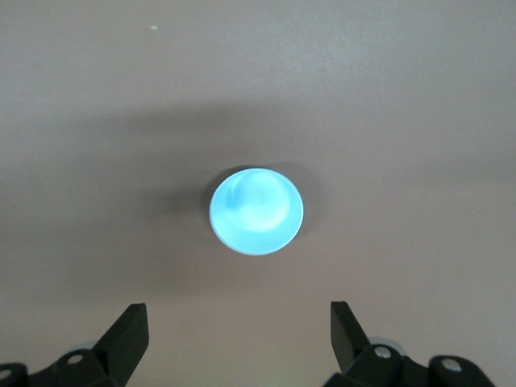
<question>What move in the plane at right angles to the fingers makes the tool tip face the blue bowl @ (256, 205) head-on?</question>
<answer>Right 0.9 cm, then up 1.3 cm.</answer>
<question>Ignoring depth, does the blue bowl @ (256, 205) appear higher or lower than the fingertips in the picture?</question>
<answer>Higher.</answer>
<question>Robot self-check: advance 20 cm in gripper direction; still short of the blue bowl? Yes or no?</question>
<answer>Yes.</answer>
